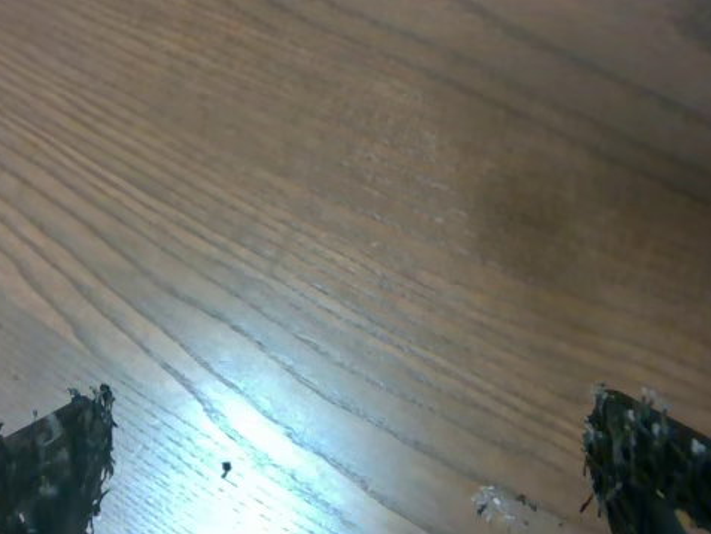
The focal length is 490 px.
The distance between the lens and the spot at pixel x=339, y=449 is 22.0 cm.
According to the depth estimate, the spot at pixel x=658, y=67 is 19.5 cm from the camera.
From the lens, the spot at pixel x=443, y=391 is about 21.1 cm away.
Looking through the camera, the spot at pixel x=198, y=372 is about 23.6 cm away.
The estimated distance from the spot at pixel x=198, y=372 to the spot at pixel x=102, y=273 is 7.5 cm.
